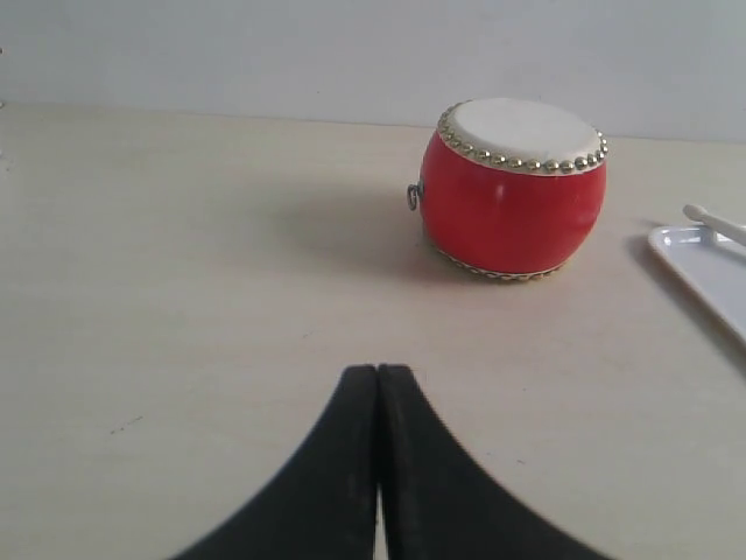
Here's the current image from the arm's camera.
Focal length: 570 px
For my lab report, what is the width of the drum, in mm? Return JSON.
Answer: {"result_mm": 135}
